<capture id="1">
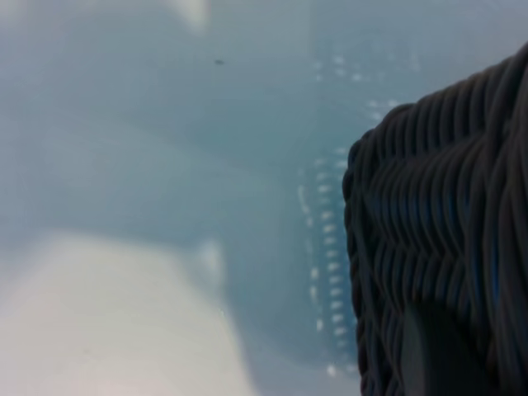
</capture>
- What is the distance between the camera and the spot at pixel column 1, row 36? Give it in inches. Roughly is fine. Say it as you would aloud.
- Eight inches.
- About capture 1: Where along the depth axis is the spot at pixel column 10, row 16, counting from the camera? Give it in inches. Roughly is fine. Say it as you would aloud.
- Eight inches.
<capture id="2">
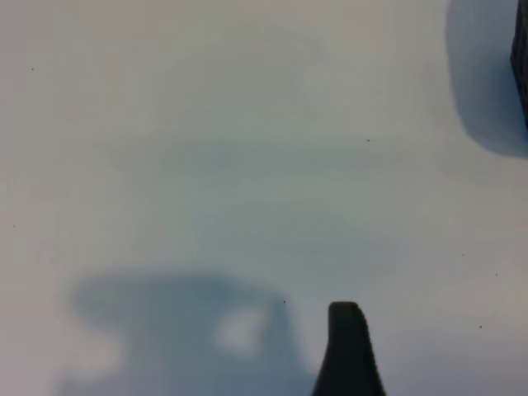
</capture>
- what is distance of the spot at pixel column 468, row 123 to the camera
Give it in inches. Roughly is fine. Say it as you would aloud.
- Fourteen inches.
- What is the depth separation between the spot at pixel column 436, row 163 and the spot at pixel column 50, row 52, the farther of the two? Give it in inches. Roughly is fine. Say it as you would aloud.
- Two inches.
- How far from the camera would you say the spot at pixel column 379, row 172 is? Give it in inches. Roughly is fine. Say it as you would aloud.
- Fourteen inches.
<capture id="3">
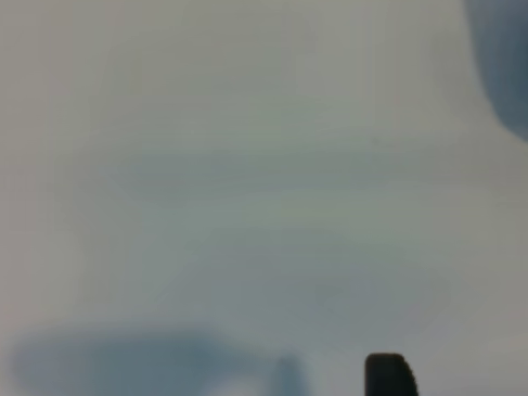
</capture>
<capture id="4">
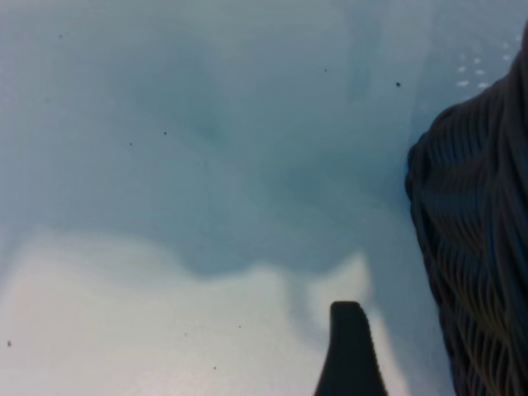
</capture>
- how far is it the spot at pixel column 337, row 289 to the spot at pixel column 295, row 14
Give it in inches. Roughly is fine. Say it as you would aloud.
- Five inches.
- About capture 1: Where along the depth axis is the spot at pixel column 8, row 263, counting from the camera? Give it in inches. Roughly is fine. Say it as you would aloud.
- Seven inches.
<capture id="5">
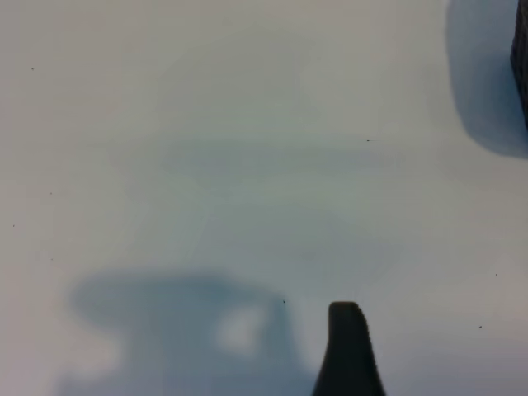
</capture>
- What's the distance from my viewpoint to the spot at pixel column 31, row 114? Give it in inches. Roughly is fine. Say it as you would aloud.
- Fifteen inches.
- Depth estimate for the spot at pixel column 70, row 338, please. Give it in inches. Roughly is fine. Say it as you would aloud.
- Twelve inches.
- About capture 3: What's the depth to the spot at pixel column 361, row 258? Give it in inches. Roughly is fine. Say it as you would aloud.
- Thirteen inches.
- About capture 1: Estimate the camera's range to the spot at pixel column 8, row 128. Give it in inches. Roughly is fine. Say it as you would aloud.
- Eight inches.
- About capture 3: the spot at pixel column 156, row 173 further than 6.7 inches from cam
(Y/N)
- Y.
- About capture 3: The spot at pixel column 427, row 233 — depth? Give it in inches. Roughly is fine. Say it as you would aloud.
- Thirteen inches.
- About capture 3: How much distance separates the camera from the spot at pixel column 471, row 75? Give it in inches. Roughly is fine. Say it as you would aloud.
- Fifteen inches.
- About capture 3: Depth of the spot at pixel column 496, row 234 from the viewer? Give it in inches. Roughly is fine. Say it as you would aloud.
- Thirteen inches.
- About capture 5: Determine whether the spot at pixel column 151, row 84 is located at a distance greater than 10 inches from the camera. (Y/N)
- Y.
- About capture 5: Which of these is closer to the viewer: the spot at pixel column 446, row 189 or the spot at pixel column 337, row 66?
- The spot at pixel column 446, row 189.
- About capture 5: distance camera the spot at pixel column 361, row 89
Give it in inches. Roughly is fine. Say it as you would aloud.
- Fifteen inches.
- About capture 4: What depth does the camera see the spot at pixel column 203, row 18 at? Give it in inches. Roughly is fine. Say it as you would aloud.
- Eight inches.
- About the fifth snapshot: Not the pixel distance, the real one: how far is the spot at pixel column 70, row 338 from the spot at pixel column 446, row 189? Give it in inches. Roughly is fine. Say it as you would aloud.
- Twelve inches.
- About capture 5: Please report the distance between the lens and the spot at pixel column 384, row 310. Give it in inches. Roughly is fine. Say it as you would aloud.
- Twelve inches.
